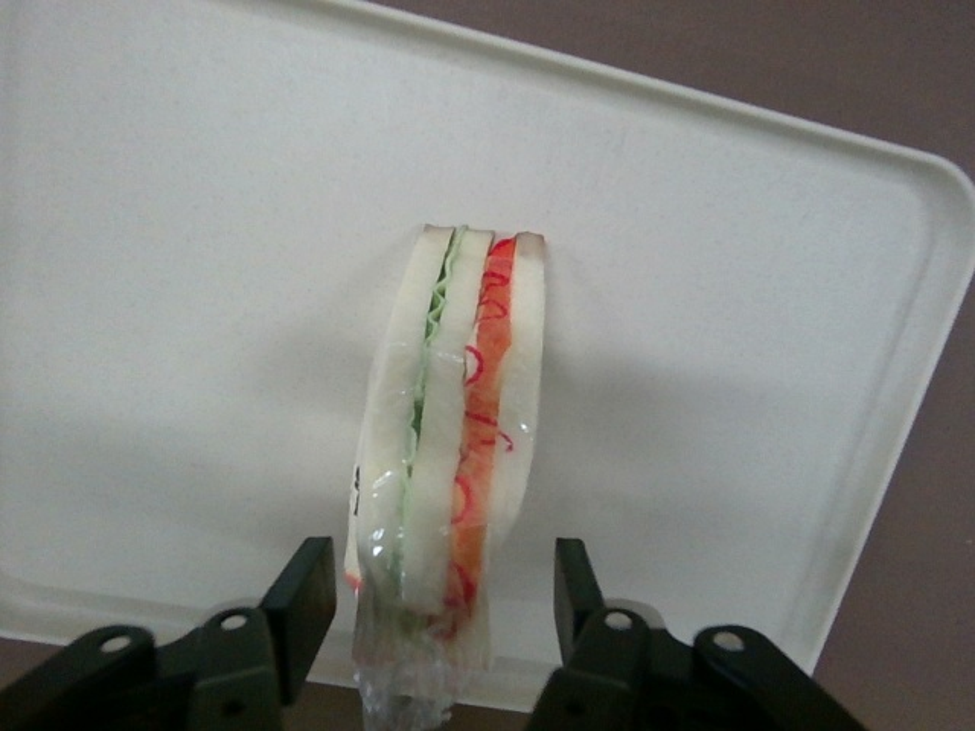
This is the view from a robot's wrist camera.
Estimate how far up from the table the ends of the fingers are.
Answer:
8 cm
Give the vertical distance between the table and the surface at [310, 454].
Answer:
0 cm
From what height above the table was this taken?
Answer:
23 cm
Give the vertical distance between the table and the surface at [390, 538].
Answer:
9 cm
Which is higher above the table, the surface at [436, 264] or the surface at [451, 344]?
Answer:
the surface at [451, 344]
